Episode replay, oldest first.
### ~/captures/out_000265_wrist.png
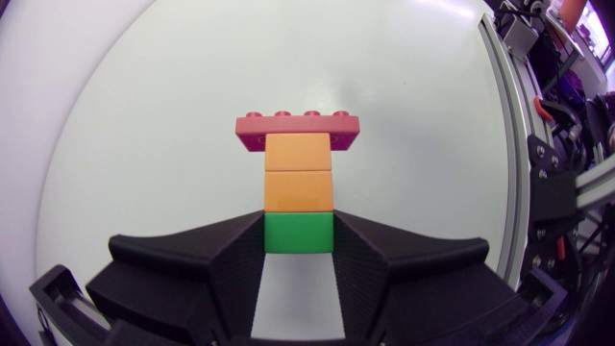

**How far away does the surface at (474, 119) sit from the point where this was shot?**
~7.6 in

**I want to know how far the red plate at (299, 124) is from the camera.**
~4.4 in

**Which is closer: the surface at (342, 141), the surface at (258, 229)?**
the surface at (258, 229)

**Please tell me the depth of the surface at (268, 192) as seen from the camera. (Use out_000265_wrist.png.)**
~4.0 in

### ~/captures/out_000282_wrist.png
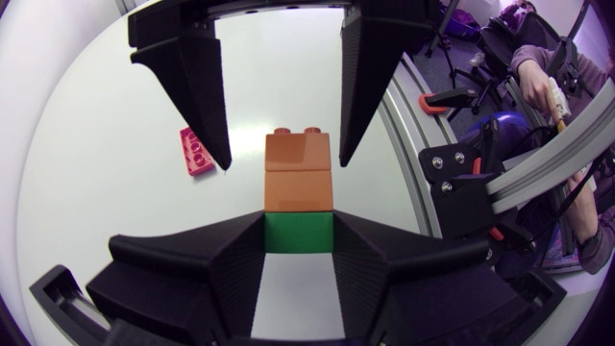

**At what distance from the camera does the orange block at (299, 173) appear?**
~4.2 in

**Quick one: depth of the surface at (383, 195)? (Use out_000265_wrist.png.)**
~7.1 in

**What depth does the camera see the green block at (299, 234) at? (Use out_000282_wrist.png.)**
~3.8 in

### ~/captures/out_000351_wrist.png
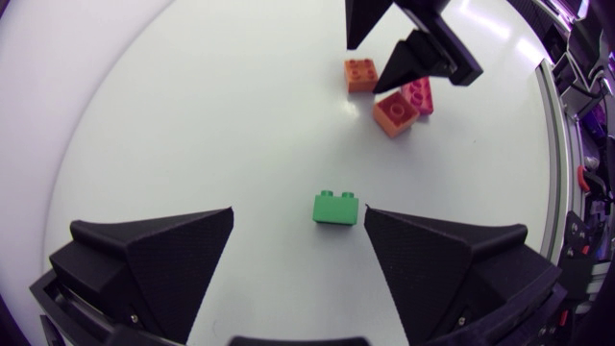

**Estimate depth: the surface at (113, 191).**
~9.0 in

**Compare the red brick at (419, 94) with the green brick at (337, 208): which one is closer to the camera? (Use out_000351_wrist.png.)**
the green brick

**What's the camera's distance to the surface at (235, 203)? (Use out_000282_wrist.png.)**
~8.7 in

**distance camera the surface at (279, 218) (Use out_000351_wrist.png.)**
~7.2 in

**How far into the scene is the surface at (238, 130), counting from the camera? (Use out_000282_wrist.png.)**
~10.3 in

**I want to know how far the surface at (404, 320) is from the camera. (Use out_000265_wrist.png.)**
~1.1 in

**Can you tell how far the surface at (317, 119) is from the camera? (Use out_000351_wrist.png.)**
~8.3 in

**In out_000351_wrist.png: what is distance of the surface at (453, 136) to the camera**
~7.1 in

